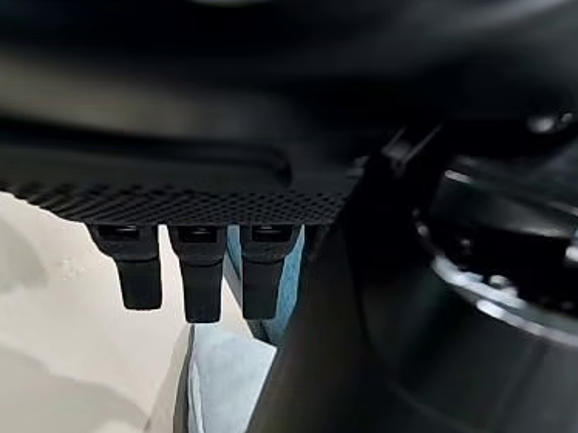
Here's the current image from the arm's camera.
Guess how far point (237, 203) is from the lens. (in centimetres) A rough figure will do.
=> Somewhere near 9 centimetres.
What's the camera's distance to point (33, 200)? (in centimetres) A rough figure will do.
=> Estimated at 8 centimetres.
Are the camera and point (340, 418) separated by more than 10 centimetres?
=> No
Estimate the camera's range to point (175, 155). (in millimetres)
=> The depth is 66 millimetres.
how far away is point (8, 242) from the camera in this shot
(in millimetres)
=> Close to 219 millimetres.
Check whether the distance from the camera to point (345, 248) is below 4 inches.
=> Yes
